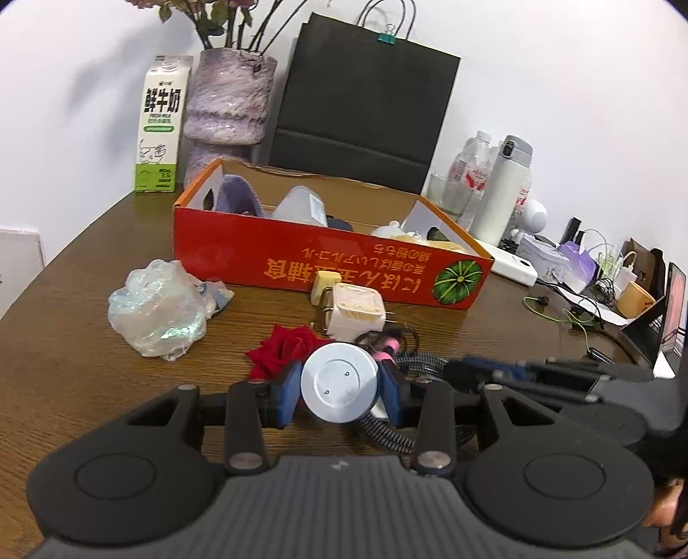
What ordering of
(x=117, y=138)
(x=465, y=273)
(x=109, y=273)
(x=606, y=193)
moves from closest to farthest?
(x=109, y=273), (x=465, y=273), (x=117, y=138), (x=606, y=193)

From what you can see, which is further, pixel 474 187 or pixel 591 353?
pixel 474 187

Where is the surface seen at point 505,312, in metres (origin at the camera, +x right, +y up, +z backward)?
(0.219, -0.033, -0.391)

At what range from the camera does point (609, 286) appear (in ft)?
2.024

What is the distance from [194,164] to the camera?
446 millimetres

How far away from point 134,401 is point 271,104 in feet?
1.675

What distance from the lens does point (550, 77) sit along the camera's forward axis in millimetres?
514

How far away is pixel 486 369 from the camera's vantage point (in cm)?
18.6

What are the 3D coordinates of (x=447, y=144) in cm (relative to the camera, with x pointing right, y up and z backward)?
(22.1, 29.9, -59.6)

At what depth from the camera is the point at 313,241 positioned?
278 millimetres

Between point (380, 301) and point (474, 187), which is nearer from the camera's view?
point (380, 301)

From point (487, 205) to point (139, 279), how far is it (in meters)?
0.553

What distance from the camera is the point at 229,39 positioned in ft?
1.094

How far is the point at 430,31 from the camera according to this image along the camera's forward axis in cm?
45.7

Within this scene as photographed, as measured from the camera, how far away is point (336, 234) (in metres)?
0.277

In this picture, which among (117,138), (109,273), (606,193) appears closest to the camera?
(109,273)

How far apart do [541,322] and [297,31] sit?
62.4 cm

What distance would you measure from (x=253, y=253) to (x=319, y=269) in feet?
0.204

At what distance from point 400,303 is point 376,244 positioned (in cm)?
8.2

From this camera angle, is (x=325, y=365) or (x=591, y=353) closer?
(x=325, y=365)

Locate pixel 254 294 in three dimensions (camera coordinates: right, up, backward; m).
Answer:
(-0.080, -0.006, -0.289)

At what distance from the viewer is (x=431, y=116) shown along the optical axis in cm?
44.8

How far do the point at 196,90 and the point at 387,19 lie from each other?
36.9cm
